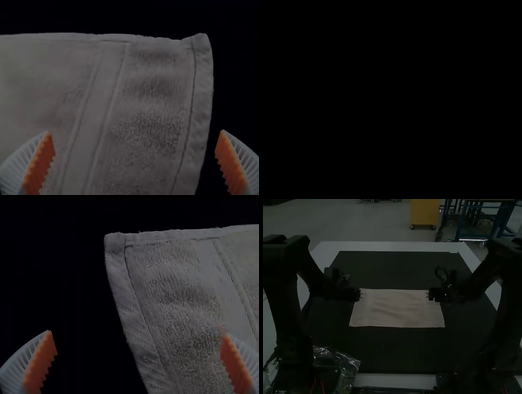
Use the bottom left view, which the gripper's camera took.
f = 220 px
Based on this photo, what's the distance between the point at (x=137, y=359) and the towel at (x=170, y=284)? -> 2.0 in.
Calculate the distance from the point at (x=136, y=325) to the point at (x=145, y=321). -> 0.2 in.
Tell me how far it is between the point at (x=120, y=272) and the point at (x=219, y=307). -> 2.7 in.
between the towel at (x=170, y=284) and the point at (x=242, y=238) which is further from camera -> The point at (x=242, y=238).
